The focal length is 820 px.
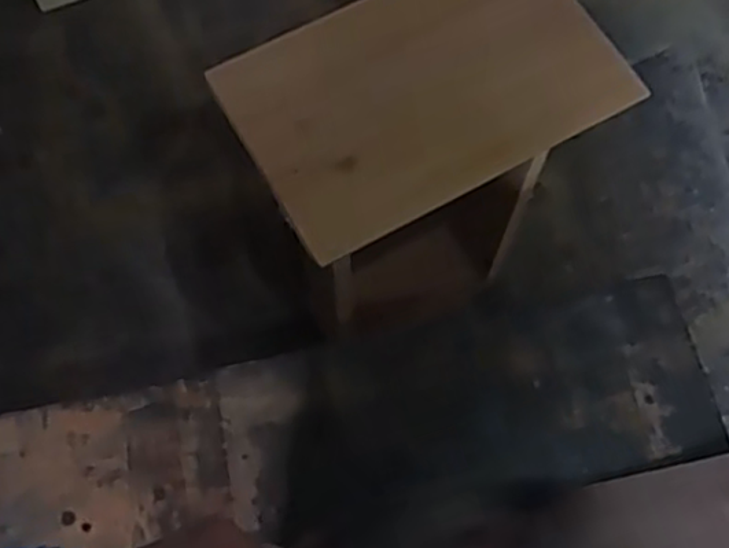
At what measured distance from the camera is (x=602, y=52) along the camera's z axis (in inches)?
28.32

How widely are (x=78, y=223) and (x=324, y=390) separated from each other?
672 mm

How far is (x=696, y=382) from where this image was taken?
2.339 feet

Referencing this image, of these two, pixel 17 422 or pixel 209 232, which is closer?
pixel 17 422

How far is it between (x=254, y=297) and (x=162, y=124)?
0.325m

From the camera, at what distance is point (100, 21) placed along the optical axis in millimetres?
1406

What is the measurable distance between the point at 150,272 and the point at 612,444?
743mm

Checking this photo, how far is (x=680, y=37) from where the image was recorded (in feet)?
4.583

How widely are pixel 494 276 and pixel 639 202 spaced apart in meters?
0.281

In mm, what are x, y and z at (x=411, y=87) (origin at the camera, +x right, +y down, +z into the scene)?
(39, -154, 687)

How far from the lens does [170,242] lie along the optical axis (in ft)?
3.972

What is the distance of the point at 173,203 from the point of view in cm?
123.5

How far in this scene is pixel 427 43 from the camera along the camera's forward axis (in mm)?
700

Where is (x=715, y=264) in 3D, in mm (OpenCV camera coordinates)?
(524, -14, 1223)

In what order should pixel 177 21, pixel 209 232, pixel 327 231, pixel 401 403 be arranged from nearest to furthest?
pixel 327 231 → pixel 401 403 → pixel 209 232 → pixel 177 21

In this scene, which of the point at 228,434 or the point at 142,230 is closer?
the point at 228,434

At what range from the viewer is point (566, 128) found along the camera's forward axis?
68.3 cm

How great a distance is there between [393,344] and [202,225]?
0.576 m

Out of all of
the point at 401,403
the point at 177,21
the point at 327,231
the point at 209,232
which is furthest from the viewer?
the point at 177,21

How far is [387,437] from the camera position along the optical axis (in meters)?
0.699

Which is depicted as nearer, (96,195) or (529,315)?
(529,315)

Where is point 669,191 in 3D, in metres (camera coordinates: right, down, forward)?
(0.470, -0.127, 1.270)

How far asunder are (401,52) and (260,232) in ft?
1.779
